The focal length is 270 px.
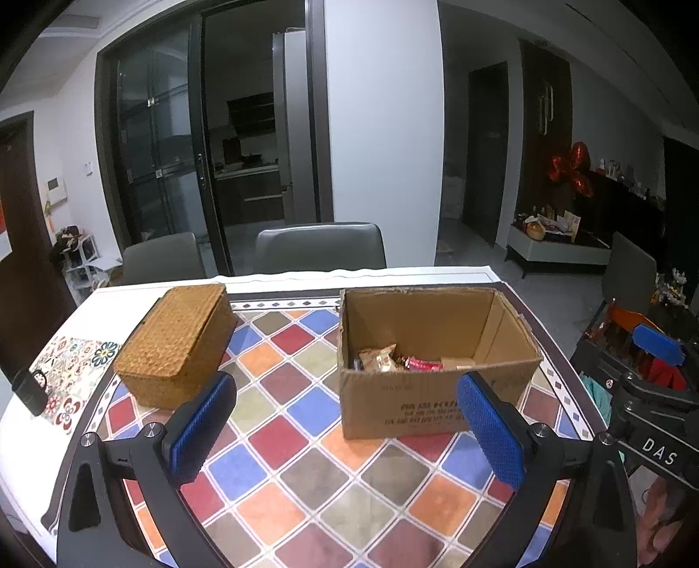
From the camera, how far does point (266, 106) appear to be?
2665 mm

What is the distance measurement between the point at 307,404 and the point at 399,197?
124.3 centimetres

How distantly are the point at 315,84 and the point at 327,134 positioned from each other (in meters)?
0.29

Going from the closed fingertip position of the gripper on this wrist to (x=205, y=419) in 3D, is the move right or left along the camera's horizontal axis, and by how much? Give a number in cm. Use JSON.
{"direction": "left", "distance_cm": 4.9}

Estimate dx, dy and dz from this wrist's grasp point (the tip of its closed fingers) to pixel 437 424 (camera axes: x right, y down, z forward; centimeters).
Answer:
(11.8, 12.9, 17.5)

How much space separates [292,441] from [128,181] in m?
1.98

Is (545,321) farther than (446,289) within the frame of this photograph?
Yes

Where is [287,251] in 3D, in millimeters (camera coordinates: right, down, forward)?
(-167, -129, 747)

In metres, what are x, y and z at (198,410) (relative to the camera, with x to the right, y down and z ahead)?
(-0.051, 0.039, 0.077)

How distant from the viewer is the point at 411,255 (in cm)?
154.9

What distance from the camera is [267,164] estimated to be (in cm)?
303.0

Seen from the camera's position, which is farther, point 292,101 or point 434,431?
point 292,101

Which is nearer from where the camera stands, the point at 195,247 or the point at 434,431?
the point at 434,431

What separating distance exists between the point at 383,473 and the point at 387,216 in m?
1.32

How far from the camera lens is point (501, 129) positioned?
6.726ft

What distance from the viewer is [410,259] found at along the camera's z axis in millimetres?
1565

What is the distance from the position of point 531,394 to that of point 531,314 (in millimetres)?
245

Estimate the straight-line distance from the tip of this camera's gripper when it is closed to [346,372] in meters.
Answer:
0.12

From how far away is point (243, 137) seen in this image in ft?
9.79

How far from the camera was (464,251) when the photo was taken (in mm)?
2554

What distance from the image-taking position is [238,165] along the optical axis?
10.335 feet

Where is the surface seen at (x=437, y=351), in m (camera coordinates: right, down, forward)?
(0.152, 0.092, 0.425)

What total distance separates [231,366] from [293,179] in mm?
1331

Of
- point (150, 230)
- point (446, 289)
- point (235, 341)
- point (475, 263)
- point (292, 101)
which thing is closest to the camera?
point (446, 289)

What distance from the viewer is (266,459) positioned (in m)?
0.30

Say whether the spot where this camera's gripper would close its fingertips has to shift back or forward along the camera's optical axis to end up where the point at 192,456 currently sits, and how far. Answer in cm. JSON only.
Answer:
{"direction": "back", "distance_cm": 6.6}

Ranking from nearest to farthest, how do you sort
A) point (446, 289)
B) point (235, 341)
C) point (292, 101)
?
point (446, 289) → point (235, 341) → point (292, 101)
